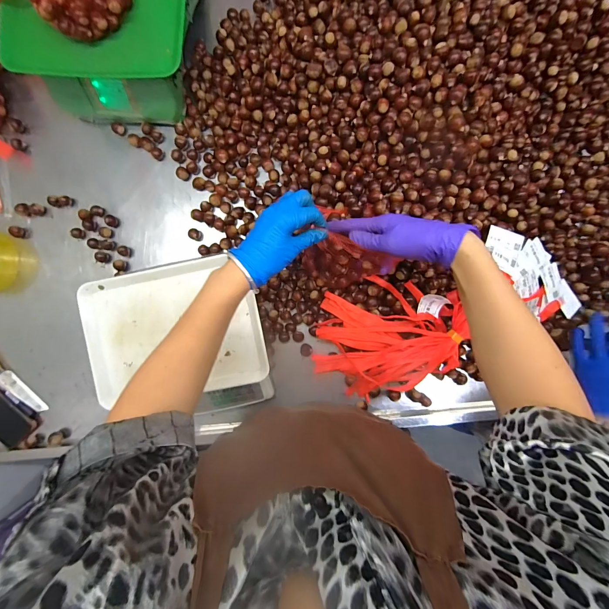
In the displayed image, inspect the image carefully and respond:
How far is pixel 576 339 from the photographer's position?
51.2 cm

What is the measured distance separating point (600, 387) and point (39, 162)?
1.078 m

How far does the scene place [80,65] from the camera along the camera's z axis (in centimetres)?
48.8

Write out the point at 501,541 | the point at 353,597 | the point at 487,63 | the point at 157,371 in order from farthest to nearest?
the point at 487,63 > the point at 157,371 > the point at 501,541 > the point at 353,597

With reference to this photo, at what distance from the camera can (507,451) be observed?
0.277 m

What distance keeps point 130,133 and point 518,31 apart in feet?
2.277

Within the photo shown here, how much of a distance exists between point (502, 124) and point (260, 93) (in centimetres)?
41.6

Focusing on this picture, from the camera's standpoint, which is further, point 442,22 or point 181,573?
point 442,22

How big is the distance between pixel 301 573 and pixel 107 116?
0.728m

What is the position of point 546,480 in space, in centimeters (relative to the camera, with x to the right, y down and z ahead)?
(19.6, 14.2, 24.6)

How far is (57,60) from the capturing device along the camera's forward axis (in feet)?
1.570

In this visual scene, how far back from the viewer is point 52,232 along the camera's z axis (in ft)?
1.918

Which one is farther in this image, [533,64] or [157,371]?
[533,64]

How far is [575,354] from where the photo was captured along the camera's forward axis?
509mm

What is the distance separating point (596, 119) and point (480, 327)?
0.500m

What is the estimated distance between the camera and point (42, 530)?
190mm

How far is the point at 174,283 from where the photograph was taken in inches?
19.56

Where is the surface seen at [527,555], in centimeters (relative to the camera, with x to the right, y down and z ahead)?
(14.1, 15.9, 19.2)

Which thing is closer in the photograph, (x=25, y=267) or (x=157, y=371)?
(x=157, y=371)

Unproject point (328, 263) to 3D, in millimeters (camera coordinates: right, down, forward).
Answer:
(40, -68, 498)

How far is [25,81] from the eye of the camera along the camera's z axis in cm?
61.0

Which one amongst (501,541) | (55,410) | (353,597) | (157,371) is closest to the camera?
(353,597)

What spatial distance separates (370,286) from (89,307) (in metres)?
0.464
